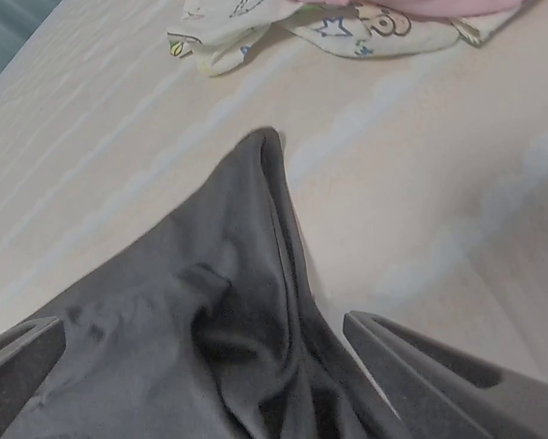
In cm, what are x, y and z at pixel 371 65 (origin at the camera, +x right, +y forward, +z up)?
(5.9, 16.5, 8.5)

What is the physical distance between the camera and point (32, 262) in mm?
247

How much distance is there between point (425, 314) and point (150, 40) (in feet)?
1.131

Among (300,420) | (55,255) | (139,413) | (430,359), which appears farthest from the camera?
(55,255)

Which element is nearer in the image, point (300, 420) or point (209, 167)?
point (300, 420)

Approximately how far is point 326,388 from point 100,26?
55.1 centimetres

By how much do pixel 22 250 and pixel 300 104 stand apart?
31.8cm

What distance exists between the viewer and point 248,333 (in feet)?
0.442

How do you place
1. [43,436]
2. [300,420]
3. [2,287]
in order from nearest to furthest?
[300,420], [43,436], [2,287]

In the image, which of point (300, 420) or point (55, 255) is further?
point (55, 255)

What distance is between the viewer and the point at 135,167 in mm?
223

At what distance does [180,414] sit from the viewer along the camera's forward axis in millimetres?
132

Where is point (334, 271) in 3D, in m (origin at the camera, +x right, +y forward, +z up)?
(0.027, 0.144, -0.023)

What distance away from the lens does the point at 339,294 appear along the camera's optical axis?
0.140 m

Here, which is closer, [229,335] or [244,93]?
[229,335]

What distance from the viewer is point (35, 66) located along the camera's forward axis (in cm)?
52.4

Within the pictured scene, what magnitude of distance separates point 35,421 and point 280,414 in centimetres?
19.4

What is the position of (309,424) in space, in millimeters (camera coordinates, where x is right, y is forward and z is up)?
(17, 117, -81)

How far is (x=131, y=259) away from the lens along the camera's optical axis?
183mm

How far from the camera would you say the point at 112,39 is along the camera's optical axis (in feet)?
1.110

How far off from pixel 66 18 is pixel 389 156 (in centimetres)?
85.1

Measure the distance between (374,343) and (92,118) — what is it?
1.087 ft

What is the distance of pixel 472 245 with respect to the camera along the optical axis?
0.123 metres
